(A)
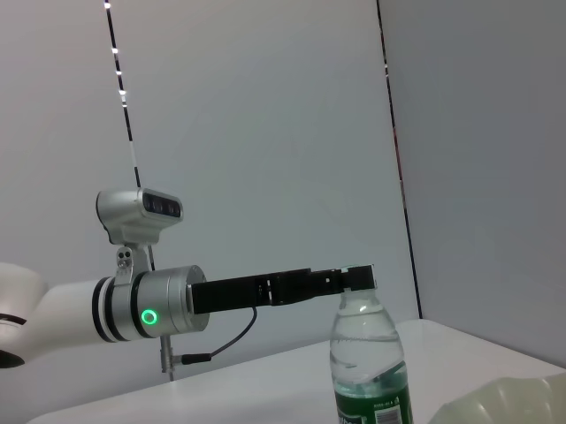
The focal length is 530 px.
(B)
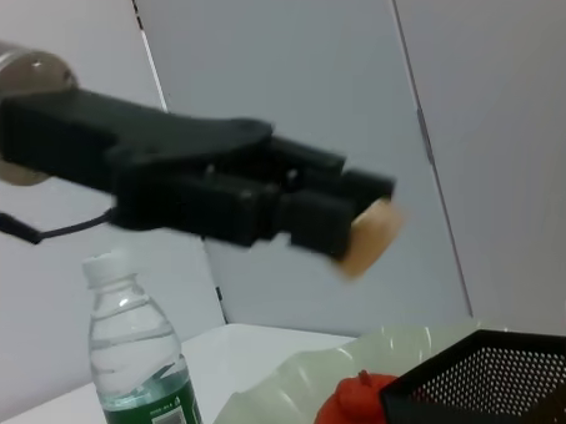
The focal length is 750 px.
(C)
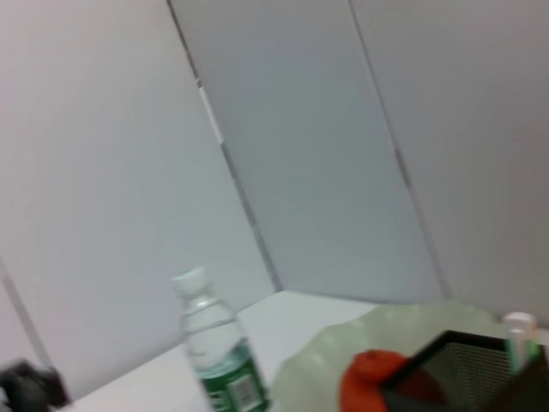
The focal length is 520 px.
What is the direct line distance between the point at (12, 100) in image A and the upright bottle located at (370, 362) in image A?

0.594 m.

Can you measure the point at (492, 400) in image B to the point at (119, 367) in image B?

0.237 m.

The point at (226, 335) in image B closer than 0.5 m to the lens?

No.

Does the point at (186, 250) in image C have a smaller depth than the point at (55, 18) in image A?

No.

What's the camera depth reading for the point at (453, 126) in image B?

0.598 m.

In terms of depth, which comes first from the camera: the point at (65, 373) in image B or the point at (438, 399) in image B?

The point at (438, 399) in image B.

